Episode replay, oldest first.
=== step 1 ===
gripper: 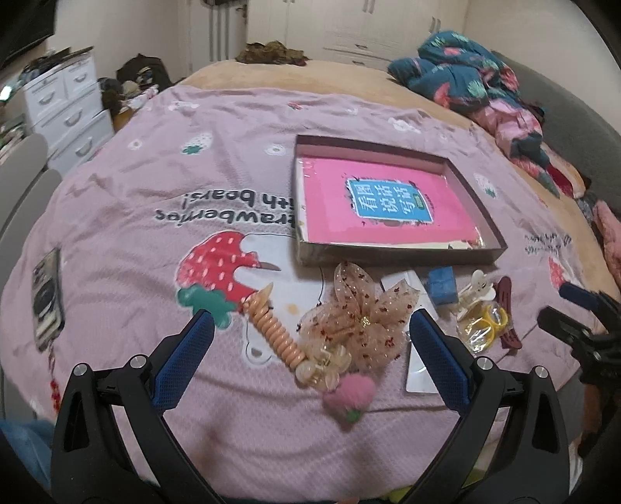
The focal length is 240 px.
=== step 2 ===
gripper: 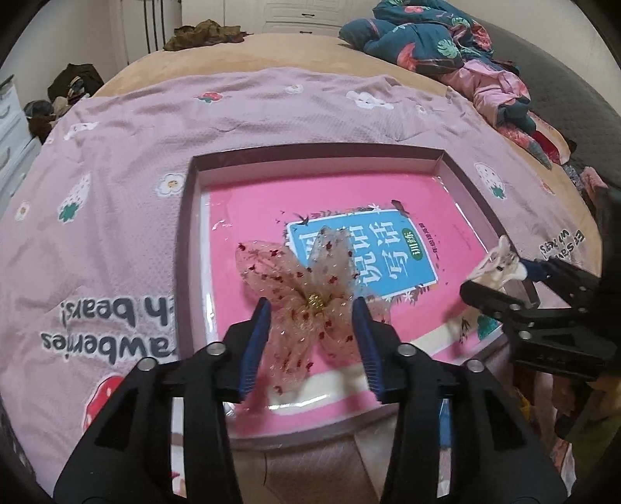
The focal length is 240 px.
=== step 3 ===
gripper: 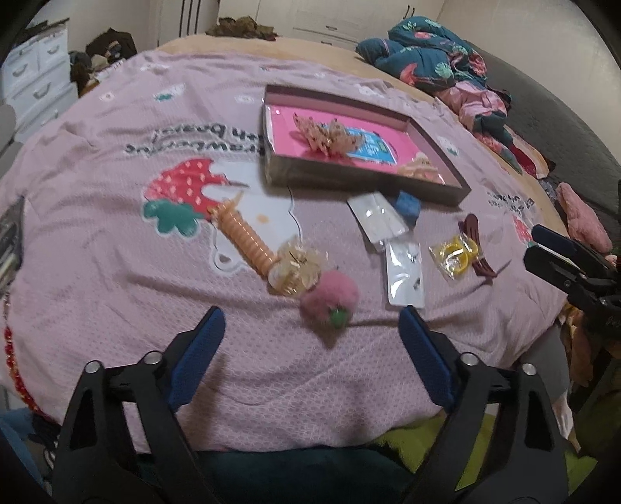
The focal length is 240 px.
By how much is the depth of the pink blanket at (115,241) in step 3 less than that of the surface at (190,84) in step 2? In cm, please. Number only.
19.9
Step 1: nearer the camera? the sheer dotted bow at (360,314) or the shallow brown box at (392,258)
sheer dotted bow
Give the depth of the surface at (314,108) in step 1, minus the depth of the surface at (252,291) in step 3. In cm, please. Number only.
35.5
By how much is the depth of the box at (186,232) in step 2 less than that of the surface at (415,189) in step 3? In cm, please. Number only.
11.5
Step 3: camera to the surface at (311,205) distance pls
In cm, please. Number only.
23.6
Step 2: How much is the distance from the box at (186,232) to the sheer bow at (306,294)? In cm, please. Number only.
9.9
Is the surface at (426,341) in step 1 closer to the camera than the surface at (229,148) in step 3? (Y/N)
Y.
